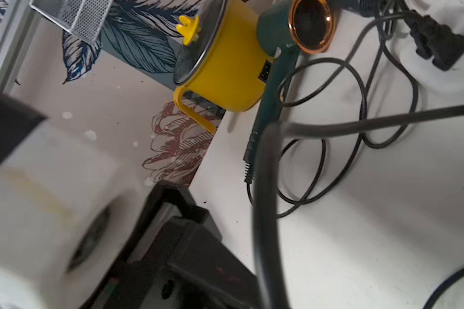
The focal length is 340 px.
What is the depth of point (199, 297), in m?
0.157
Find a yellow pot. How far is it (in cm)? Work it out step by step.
Position in the image: (223, 64)
Edge pixels: (174, 97), (255, 27)
Apparent span = √((255 - 174)² + (97 - 27)²) = 107 px
Actual span ≈ 16.8 cm
Distance = focal length · actual span / apparent span = 340 · 16.8 / 107 = 53.4 cm
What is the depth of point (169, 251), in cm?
13.4
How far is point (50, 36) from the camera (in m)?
0.569
